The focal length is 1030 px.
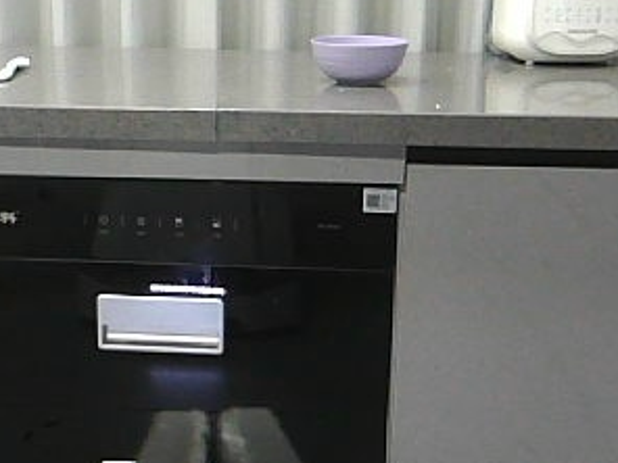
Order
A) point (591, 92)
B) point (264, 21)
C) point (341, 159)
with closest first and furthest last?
1. point (341, 159)
2. point (591, 92)
3. point (264, 21)

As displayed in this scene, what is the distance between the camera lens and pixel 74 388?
1353mm

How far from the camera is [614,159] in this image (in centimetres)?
124.8

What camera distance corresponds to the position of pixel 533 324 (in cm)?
131.5

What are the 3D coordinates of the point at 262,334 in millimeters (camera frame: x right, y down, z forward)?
(-60, 133, 1328)

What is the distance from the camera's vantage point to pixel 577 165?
1252 millimetres

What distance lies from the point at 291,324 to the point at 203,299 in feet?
0.381

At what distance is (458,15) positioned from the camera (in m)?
1.857

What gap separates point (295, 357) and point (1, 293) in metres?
0.389

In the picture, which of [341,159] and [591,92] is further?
[591,92]

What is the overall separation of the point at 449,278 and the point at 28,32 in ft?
3.266

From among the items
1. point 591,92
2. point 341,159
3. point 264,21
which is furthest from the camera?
point 264,21

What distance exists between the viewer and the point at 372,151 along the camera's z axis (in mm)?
1249

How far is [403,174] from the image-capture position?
1.264 meters

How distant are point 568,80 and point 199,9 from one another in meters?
0.666

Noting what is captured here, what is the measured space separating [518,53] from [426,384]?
619 mm

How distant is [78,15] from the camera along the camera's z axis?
1851 millimetres

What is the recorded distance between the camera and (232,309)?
131.9 centimetres

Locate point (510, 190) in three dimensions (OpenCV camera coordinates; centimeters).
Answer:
(23.8, -4.8, 126.4)

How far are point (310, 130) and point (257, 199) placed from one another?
4.38 inches

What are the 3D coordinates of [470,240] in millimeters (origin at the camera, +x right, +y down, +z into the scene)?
(195, 12, 1284)

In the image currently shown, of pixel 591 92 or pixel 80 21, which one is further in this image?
pixel 80 21
